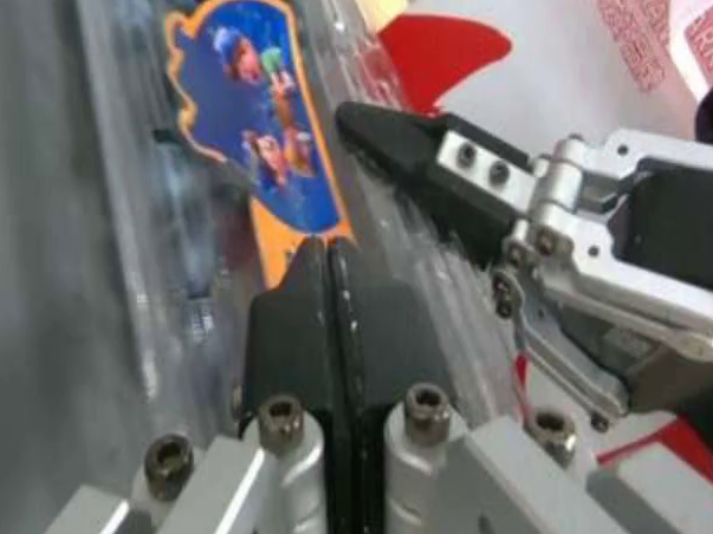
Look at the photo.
- So how far away from us is the spot at pixel 478,162 in this picture? In centimeters, please. Leave out the unit.
= 17.0
- How far is the spot at pixel 20,497 from me, looking through this camera? In centimeters, please. Leave out the unit.
= 10.5
- depth of the spot at pixel 640,21
In centimeters, please. Leave out the unit.
= 29.1
